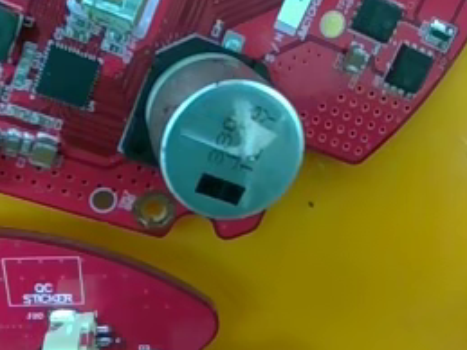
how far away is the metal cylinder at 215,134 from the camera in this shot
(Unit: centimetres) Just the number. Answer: 7.5
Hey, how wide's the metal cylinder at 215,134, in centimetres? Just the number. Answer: 2.0
